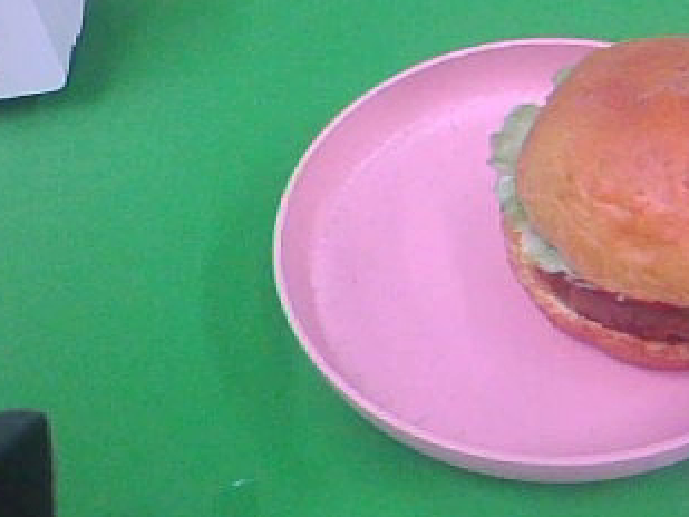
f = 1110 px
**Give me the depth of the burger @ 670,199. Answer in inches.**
12.2 inches.

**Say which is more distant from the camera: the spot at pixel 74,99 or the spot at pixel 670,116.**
The spot at pixel 74,99.

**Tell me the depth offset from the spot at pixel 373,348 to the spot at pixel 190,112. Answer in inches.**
4.2 inches.

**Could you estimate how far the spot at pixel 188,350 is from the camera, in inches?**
17.1 inches.

